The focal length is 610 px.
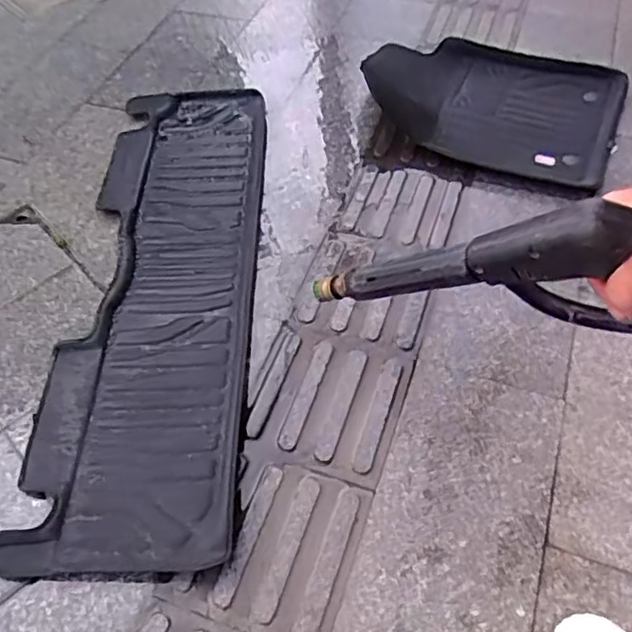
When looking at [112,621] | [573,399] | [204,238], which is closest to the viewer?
[112,621]

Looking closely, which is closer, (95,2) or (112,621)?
(112,621)

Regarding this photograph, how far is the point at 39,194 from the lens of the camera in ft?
5.349

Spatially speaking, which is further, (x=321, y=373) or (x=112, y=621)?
(x=321, y=373)

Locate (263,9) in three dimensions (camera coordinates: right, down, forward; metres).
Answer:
(-0.156, -0.915, 1.856)

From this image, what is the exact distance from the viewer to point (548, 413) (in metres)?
1.198

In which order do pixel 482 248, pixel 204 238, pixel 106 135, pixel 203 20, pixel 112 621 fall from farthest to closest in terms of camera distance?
pixel 203 20 > pixel 106 135 > pixel 204 238 > pixel 112 621 > pixel 482 248

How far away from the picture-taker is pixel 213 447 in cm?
115.6

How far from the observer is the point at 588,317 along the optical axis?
1.742ft

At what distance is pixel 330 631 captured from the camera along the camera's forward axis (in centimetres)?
98.1

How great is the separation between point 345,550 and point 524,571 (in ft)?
0.986

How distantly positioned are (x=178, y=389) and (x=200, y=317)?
0.595 feet

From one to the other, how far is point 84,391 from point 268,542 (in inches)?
19.87

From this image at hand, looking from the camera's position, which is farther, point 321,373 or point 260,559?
point 321,373

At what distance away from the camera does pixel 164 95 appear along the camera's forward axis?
1.765 metres

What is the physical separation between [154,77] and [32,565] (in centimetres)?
138.5

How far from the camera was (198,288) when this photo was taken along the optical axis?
1.395 meters

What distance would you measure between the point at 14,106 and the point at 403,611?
1.742 metres

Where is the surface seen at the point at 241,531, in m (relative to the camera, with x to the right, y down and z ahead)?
(-0.131, 0.381, 1.074)

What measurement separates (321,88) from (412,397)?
37.50 inches

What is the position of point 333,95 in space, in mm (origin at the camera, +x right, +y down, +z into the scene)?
(47, -605, 1707)

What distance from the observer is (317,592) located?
1017 mm

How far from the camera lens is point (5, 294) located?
1.418 m
